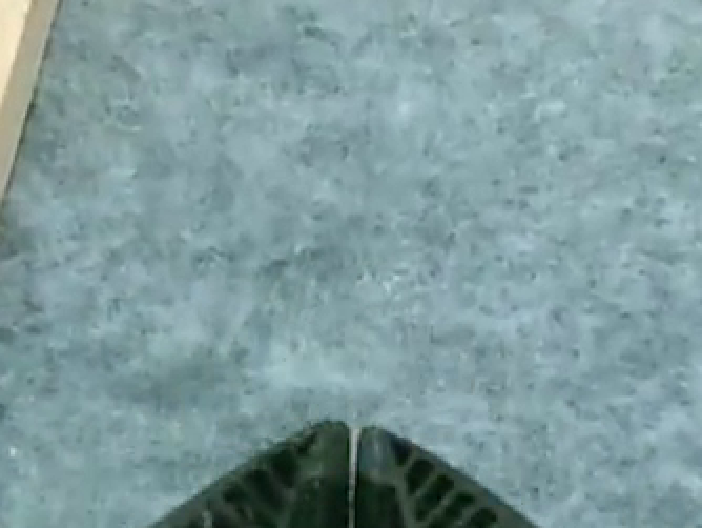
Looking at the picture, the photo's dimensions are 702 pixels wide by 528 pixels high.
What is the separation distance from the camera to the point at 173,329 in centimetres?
15.4

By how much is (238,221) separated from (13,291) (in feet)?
0.123

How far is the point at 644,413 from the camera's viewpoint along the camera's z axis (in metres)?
0.146

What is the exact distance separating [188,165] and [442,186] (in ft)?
0.141

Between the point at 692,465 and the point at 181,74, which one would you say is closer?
the point at 692,465

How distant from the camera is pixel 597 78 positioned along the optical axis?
6.36 inches

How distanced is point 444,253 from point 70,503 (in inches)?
2.75

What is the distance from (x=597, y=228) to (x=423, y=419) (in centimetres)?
4.3

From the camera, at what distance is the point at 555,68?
162mm

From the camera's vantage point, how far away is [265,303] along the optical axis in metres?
0.155

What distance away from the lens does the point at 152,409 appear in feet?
0.496

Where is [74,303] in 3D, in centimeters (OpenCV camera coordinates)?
(-4.4, 0.6, 15.6)

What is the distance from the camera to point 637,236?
154 mm

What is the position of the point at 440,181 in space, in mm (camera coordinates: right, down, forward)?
(15, -14, 158)

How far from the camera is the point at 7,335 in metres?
0.156

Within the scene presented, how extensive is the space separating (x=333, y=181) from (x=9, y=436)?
0.065 metres

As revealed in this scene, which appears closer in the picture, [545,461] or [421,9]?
[545,461]

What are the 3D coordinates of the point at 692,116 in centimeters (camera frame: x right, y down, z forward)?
(5.8, -2.5, 15.8)

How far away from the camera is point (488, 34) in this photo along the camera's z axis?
0.165 metres

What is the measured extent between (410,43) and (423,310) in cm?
4.8
